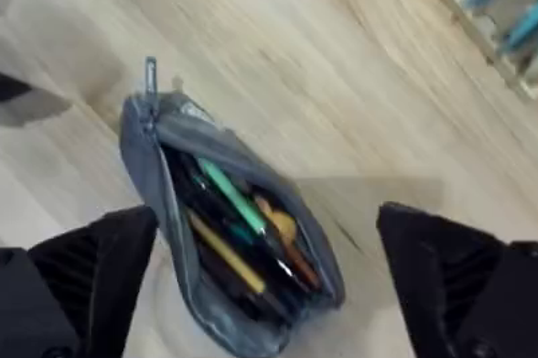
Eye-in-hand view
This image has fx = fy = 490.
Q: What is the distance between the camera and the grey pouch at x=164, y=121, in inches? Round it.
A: 14
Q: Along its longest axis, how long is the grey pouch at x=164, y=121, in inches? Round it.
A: 9
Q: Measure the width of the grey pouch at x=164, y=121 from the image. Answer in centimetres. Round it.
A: 10
